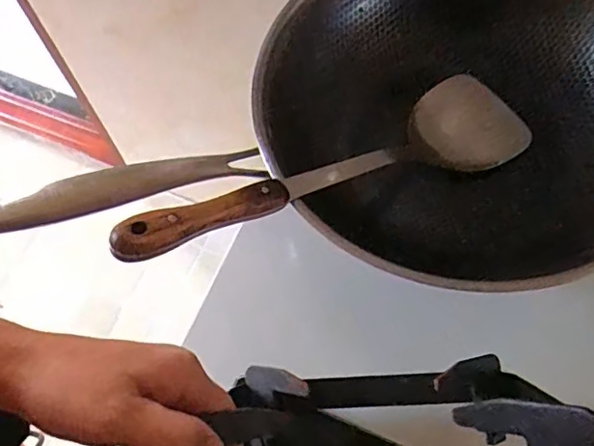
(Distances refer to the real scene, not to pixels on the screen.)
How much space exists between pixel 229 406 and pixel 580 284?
43.7 cm

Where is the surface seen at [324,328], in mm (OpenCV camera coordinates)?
(33, 126, 675)

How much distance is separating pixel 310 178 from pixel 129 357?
19.7 cm

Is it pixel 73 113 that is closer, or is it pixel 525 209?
pixel 525 209

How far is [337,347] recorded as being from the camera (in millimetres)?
671

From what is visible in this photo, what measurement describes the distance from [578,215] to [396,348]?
25.6 centimetres

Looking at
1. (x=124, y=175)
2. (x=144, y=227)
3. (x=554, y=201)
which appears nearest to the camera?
(x=144, y=227)

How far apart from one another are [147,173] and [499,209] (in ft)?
1.01

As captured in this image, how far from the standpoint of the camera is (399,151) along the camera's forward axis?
49.4cm

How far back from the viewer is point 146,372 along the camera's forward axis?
0.27 meters

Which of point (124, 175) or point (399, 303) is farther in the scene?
point (399, 303)

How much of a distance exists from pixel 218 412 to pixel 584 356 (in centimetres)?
44.6

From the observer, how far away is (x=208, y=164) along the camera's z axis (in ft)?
1.36

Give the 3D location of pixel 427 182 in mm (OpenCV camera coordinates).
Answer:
(117, -36, 505)

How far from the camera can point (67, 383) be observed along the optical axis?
261 mm

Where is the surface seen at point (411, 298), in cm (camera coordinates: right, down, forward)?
(13.1, 8.7, 64.9)

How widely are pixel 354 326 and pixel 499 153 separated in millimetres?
273

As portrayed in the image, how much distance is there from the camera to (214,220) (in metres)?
0.37

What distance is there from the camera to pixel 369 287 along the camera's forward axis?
66.2cm

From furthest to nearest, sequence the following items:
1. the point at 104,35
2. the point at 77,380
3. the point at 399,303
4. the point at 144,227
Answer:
1. the point at 104,35
2. the point at 399,303
3. the point at 144,227
4. the point at 77,380

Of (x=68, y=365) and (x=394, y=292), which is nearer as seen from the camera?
(x=68, y=365)

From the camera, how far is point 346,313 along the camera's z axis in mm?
670

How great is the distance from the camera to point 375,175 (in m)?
0.50
